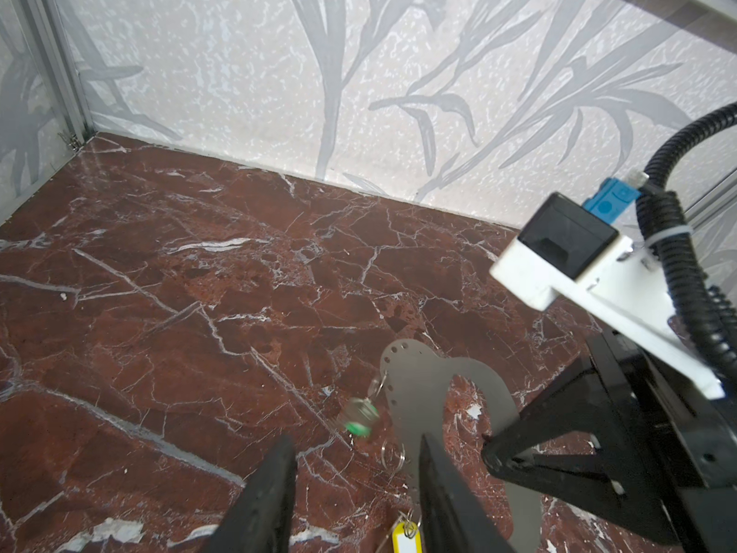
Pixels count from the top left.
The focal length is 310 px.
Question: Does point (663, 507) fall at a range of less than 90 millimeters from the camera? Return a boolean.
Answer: False

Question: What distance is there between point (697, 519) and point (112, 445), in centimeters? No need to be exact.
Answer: About 35 centimeters

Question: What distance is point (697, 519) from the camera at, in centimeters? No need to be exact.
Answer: About 11 centimeters

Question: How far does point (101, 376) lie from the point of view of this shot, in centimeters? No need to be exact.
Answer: About 27 centimeters

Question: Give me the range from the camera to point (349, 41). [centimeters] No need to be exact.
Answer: About 45 centimeters

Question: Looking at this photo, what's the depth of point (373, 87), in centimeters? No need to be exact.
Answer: About 50 centimeters

